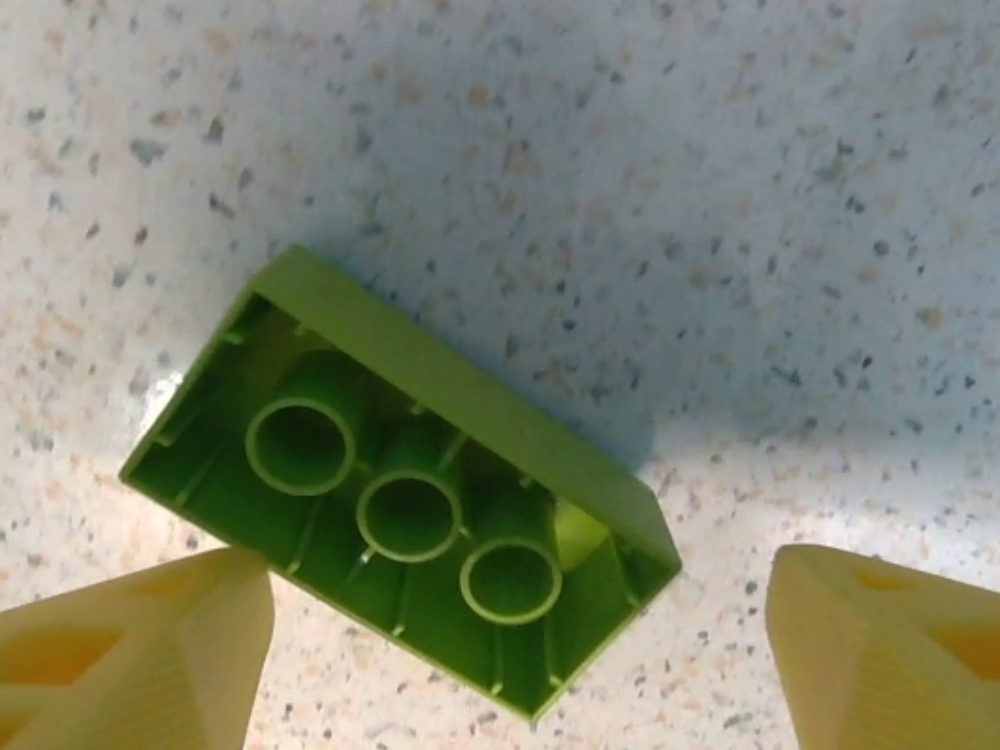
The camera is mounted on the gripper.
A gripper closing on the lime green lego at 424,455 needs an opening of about 1.5 inches.
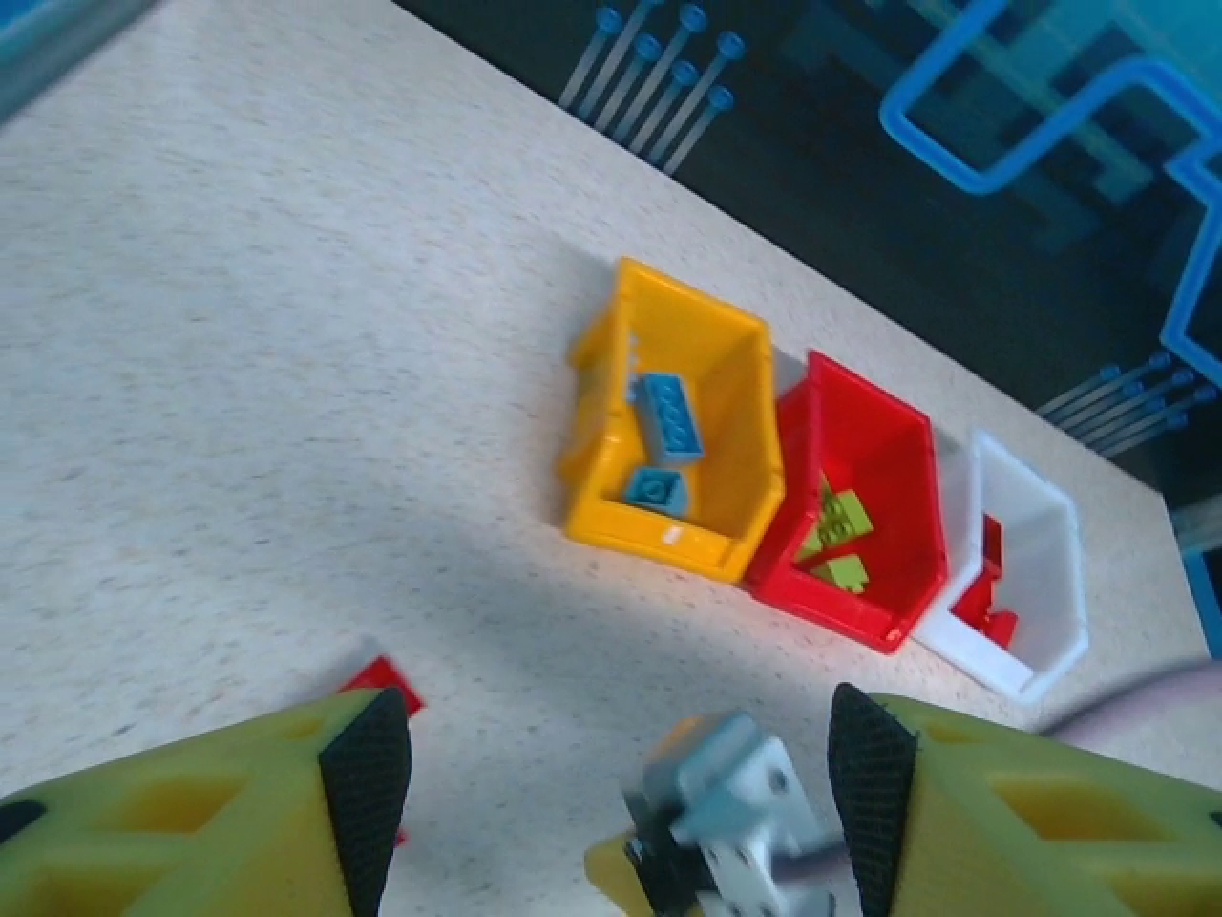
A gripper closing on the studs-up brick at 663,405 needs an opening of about 1.5 inches.
